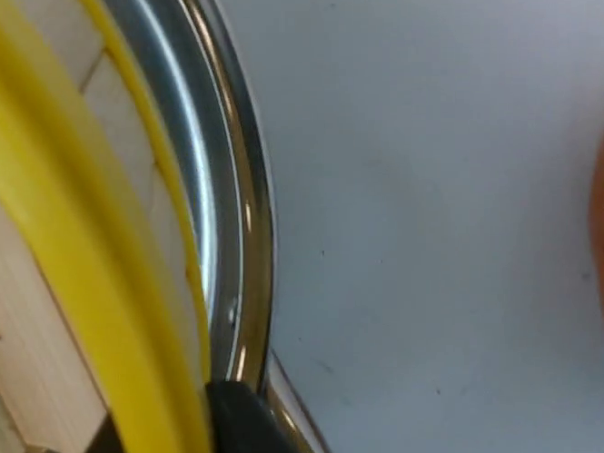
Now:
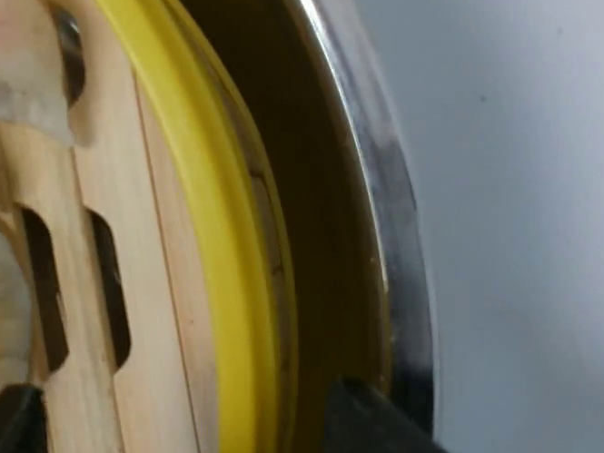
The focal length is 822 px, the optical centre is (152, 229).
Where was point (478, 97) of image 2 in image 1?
[323, 9]
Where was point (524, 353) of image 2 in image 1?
[389, 192]
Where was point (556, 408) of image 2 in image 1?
[420, 230]
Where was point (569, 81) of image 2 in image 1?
out of view
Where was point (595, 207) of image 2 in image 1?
[423, 75]
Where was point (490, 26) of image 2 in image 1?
out of view
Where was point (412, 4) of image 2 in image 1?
out of view
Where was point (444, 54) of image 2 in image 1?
out of view
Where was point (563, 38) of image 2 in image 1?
out of view
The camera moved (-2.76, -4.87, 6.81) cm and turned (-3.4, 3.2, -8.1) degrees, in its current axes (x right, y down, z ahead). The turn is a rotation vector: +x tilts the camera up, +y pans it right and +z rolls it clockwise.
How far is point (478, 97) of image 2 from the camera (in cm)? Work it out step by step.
Same point in image 1: (323, 9)
Lens distortion: small
With the camera's turn undone = (323, 9) rotated by (3.4, -3.2, 8.1) degrees = (311, -18)
Parallax in x = 311 - 478 = -167 px
Pixels from centre = 311 - 152 = 159 px
Depth = (focal length * move right - pixels from centre * move ahead) / parallax = (822 * (-2.76) - 159 * 6.81) / (-167) = (-2268.72 - 1082.79) / (-167) = -3351.51 / (-167) = 20.1 cm
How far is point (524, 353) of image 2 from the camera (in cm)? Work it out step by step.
Same point in image 1: (389, 192)
Lens distortion: small
With the camera's turn undone = (389, 192) rotated by (3.4, -3.2, 8.1) degrees = (347, 174)
Parallax in y = 174 - 353 = -179 px
Pixels from centre = 174 - 229 = -55 px
Depth = (focal length * move down - pixels from centre * move ahead) / parallax = (822 * (-4.87) - (-55) * 6.81) / (-179) = (-4003.14 - (-374.55)) / (-179) = -3628.59 / (-179) = 20.3 cm
